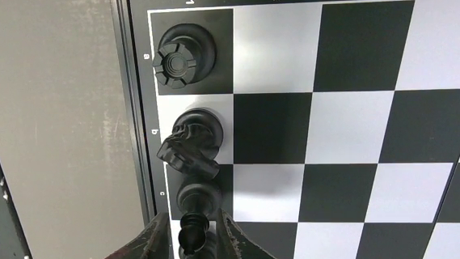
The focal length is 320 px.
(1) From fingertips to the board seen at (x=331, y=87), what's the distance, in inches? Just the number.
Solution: 3.4
